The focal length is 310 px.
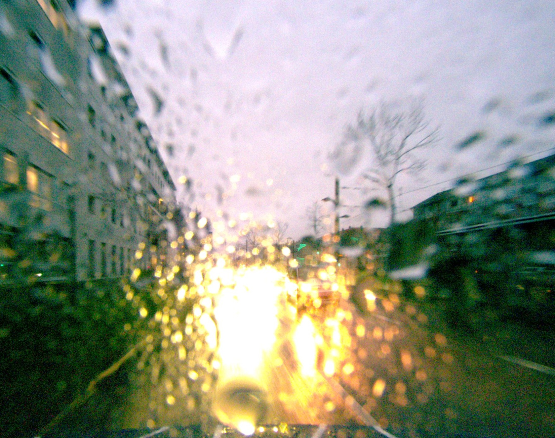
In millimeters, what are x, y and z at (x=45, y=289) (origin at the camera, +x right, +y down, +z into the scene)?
(-11566, 3359, 13104)

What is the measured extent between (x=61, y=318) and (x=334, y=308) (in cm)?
923

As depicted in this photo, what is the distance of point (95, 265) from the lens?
865 inches

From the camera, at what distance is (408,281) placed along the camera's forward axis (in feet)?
45.9

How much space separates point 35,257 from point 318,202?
22073 millimetres

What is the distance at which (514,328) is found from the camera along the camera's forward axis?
27.3 ft

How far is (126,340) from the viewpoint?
5736 mm

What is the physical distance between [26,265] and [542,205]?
192 ft

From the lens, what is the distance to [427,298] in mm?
13415

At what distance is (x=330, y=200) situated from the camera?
22.4m

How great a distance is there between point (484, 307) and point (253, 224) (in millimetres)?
58594

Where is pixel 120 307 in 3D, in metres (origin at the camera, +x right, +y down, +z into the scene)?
(-5.06, 2.79, 8.83)

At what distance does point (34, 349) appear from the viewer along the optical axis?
414cm

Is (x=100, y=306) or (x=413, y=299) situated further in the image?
(x=413, y=299)

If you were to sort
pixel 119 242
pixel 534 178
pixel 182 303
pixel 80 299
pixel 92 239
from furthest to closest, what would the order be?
1. pixel 534 178
2. pixel 119 242
3. pixel 92 239
4. pixel 182 303
5. pixel 80 299

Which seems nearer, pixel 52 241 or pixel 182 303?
pixel 182 303

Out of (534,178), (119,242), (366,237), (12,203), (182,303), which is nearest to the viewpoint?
(182,303)

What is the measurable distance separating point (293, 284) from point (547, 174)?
163 feet

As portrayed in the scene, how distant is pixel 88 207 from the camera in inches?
835

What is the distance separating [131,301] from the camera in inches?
414

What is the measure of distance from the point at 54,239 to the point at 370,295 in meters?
20.5

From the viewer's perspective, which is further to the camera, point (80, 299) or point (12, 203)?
point (12, 203)

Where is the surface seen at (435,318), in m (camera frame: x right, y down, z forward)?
(4.55, 2.99, 9.71)
